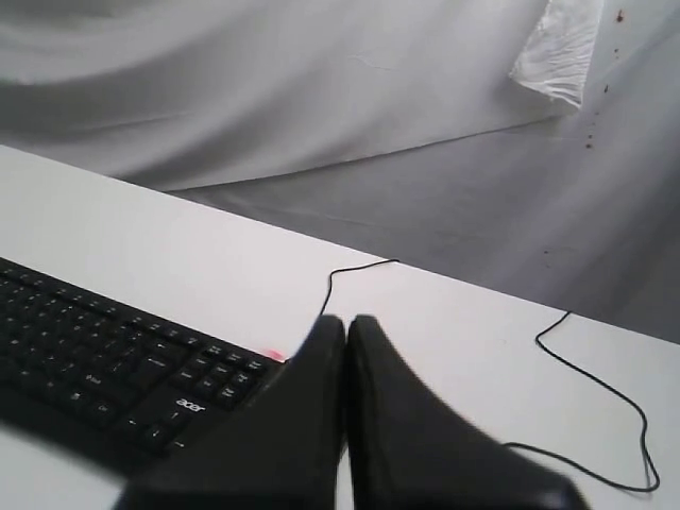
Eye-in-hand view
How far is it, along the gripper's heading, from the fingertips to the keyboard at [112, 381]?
23.0 cm
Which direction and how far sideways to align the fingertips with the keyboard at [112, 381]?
16.7 cm left
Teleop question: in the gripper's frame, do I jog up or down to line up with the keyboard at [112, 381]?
down
